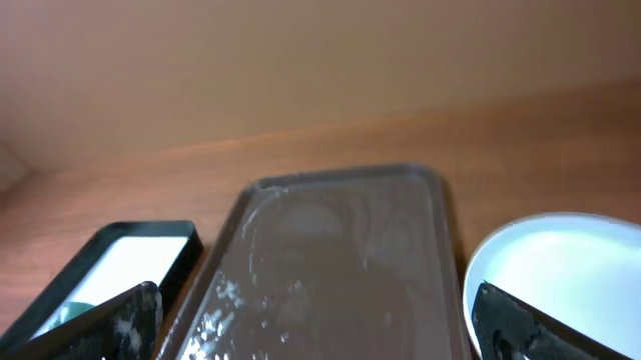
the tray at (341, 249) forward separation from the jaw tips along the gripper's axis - 25.0 centimetres
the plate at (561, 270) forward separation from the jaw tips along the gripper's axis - 16.4 centimetres
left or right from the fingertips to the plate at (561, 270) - right
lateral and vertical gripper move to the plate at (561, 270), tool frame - 22.3 centimetres right and 12.9 centimetres down
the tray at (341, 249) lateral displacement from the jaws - 2.6 centimetres right
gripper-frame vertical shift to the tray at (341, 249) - 16.9 centimetres down
